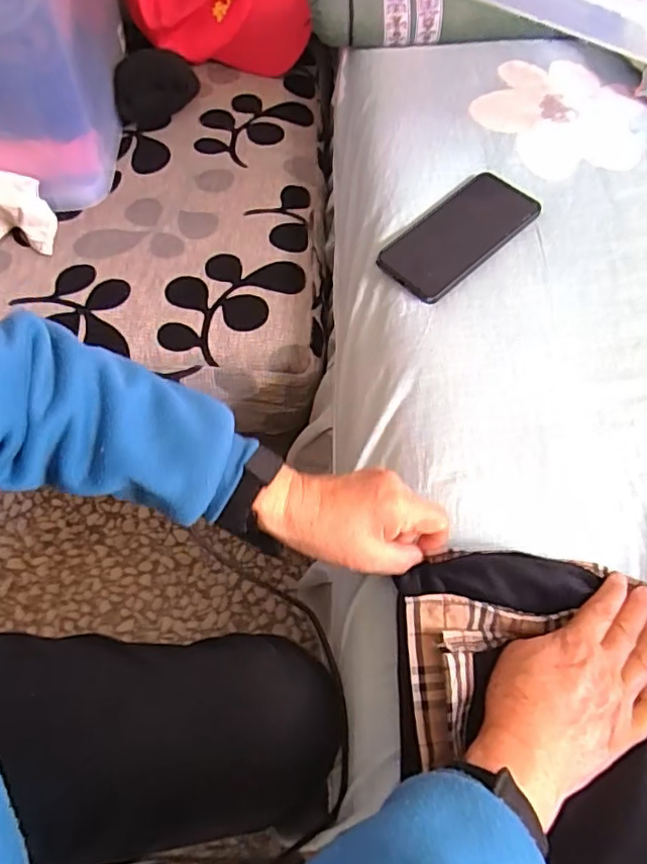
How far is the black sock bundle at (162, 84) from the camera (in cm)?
78.2
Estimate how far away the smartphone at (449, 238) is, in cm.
58.1
